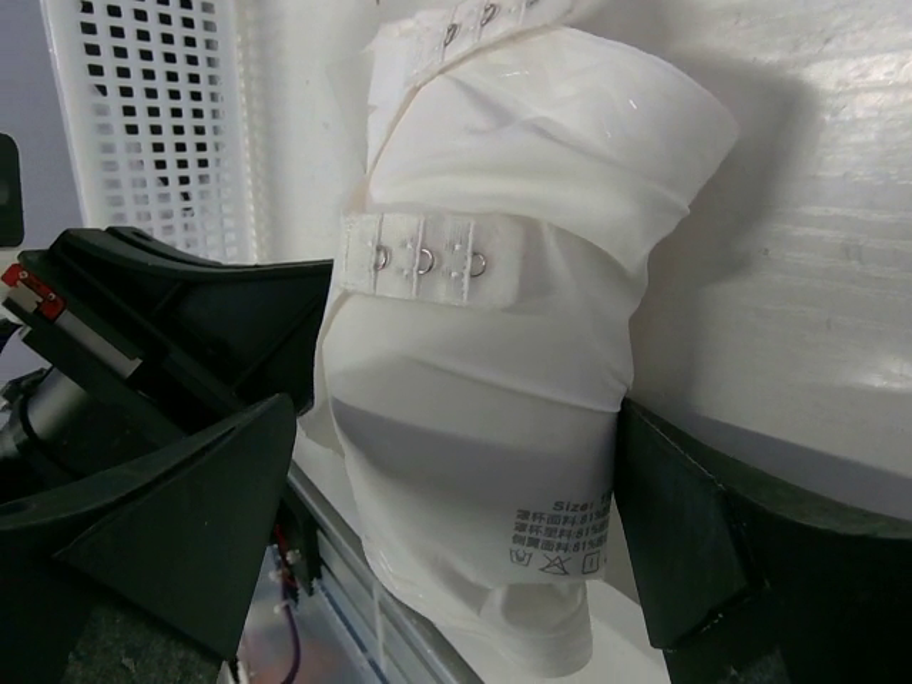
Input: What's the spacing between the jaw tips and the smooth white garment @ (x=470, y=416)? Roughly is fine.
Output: 3cm
